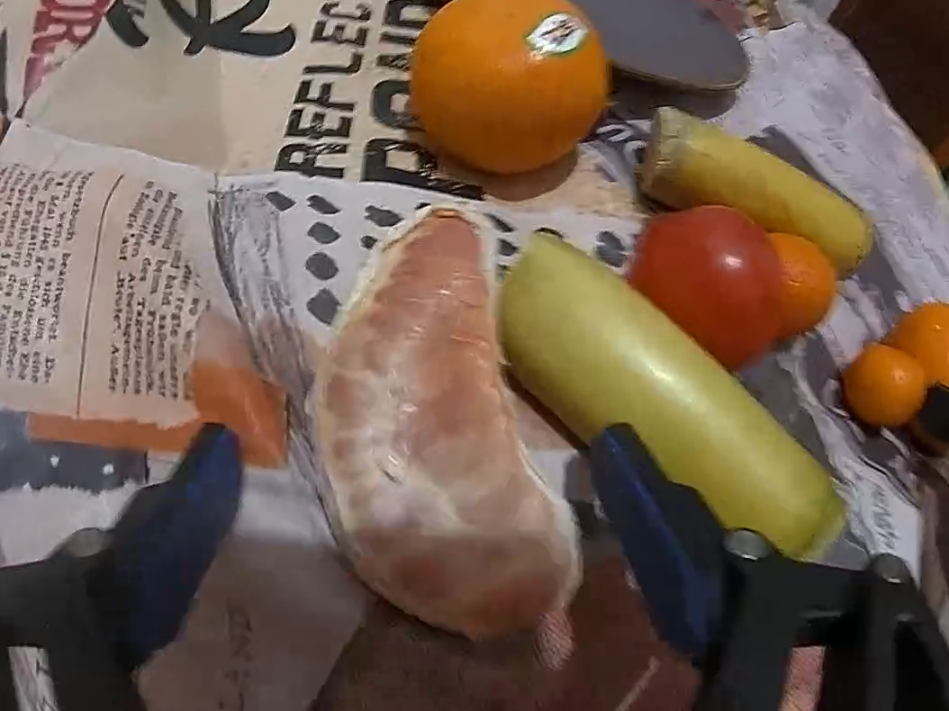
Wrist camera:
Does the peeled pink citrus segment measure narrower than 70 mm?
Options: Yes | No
Yes
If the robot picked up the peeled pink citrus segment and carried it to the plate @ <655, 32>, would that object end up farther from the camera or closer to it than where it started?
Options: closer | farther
farther
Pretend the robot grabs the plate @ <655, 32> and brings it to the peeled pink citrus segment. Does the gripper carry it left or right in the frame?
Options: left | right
left
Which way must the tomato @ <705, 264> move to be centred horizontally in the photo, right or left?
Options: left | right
left
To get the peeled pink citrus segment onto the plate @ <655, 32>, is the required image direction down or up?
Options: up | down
up
